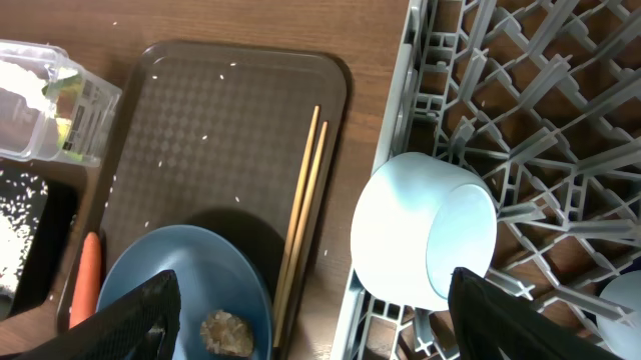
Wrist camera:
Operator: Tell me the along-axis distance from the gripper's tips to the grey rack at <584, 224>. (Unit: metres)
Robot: That'd be 0.143 m.
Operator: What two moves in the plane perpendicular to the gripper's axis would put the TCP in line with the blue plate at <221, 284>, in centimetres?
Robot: It's 10.4 cm left and 17.7 cm down.
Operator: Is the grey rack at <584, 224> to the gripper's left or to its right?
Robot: It's right for the grey rack at <584, 224>.
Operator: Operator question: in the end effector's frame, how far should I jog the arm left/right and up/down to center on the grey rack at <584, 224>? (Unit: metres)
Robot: It's 0.207 m right and 0.066 m down.
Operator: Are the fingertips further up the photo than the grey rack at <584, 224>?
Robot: No.
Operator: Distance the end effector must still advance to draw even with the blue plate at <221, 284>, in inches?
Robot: About 7.7 in along the axis.
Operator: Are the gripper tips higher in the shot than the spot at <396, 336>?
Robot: Yes.
